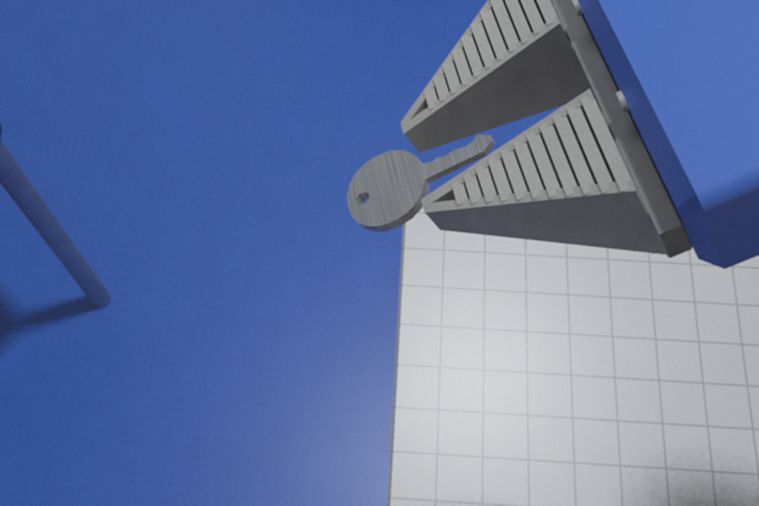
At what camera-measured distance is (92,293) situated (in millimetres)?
1252

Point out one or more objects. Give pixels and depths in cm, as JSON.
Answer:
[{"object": "key", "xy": [403, 183], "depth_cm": 23.3}]

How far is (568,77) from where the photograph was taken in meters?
0.230

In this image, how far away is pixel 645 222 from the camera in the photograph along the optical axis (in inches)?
7.67

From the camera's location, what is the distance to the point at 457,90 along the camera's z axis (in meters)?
0.229

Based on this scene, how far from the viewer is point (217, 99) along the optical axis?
57.82 inches

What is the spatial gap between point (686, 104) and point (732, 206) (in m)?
0.025

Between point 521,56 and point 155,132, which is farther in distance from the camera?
point 155,132

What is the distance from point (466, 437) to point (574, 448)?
65 millimetres

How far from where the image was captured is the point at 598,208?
195 millimetres

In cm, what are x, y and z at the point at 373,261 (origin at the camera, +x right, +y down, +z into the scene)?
(-0.9, 1.3, 133.7)

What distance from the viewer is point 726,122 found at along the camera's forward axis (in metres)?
0.179

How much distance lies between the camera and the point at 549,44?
21.9cm

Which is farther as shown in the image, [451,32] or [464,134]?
[451,32]

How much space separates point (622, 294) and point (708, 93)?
0.393 m

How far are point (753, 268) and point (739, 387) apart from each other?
0.085 m

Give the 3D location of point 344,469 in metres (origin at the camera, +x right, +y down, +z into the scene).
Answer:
(-0.049, 0.299, 1.198)

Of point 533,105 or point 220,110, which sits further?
point 220,110
